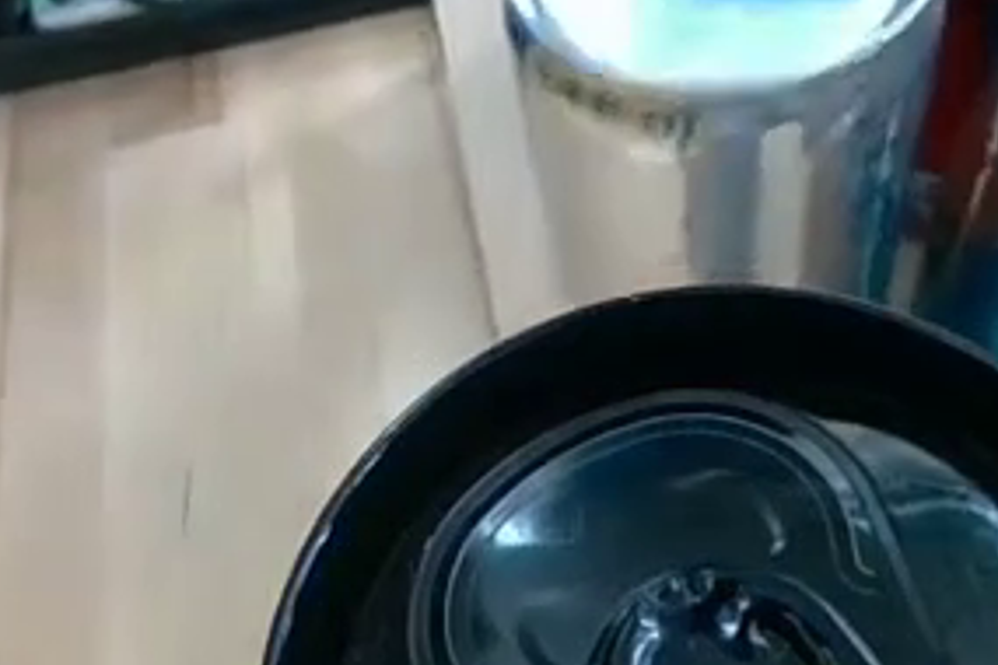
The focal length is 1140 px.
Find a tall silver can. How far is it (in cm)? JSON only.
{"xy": [719, 1], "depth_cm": 12.6}
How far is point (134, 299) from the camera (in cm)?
33.8
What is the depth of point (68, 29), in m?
0.36
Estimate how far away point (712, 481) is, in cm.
8.0
